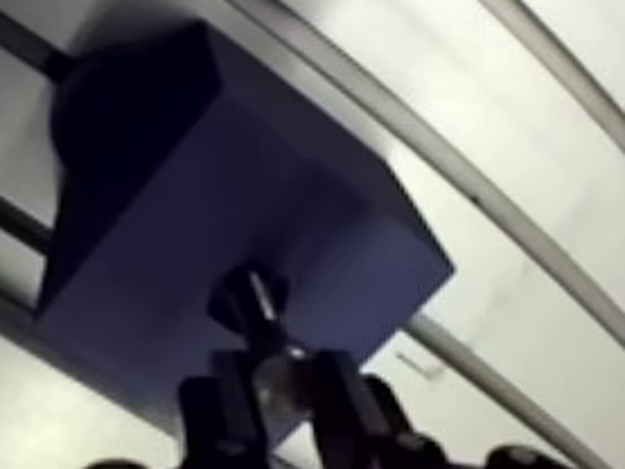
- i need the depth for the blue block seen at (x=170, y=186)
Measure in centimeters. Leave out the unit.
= 18.8
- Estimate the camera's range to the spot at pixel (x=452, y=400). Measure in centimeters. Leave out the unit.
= 32.1
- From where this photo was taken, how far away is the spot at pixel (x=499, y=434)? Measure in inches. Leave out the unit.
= 13.1
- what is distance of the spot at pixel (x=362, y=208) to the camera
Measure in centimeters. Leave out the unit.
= 20.0
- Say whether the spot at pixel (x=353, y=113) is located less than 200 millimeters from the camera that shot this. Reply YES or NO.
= NO
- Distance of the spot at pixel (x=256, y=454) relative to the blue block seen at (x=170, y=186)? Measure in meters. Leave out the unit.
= 0.074
